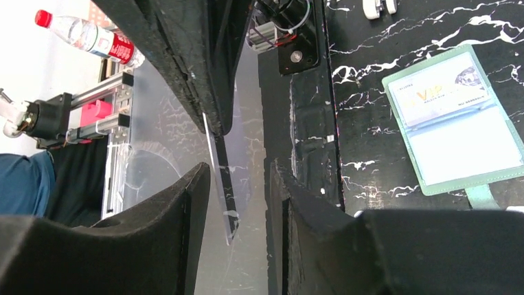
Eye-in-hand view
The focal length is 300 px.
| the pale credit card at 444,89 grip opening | 0.061 metres |
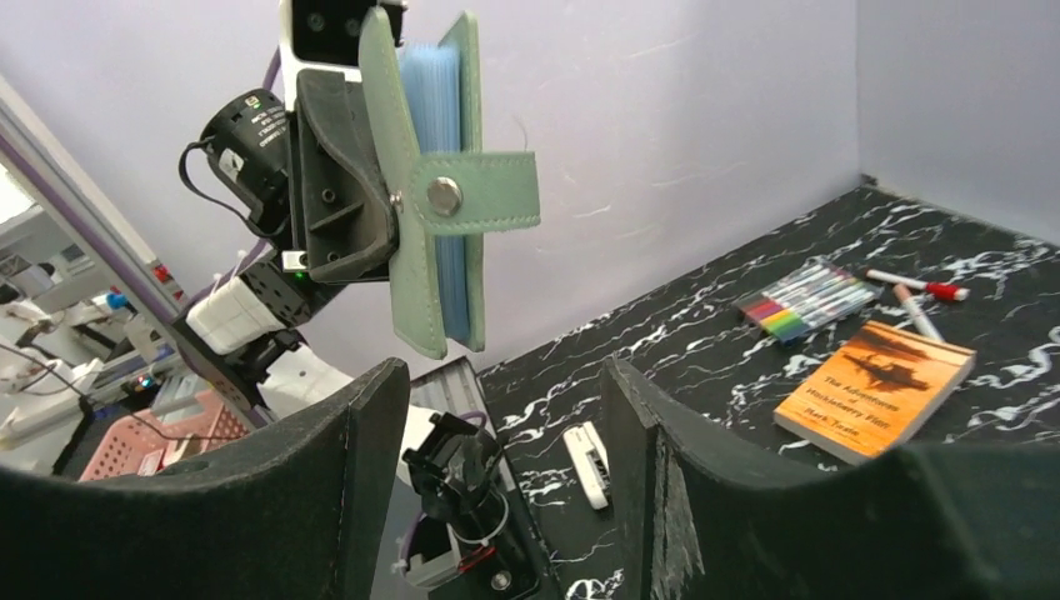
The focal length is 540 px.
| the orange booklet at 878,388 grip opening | 0.117 metres |
